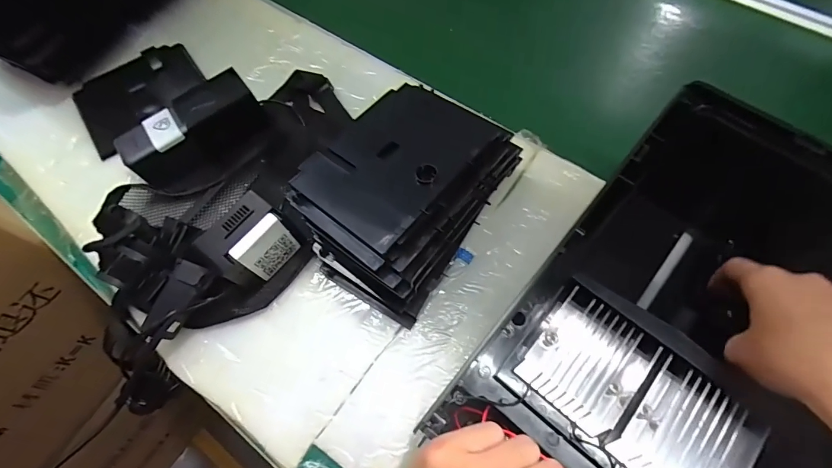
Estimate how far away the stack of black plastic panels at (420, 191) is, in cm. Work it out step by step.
Opposite edges: (453, 102), (344, 267)
True span ~ 20.0 cm
Span in the image = sqrt((453 - 344)**2 + (267 - 102)**2) = 198 px
Focal length ~ 390 px
Distance from the camera = focal length * true span / span in the image = 390 * 20.0 / 198 = 39.4 cm
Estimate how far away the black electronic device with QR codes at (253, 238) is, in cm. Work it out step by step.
Opposite edges: (222, 273), (280, 219)
True span ~ 7.9 cm
Span in the image = sqrt((280 - 222)**2 + (273 - 219)**2) = 79 px
Distance from the camera = focal length * true span / span in the image = 390 * 7.9 / 79 = 39.0 cm
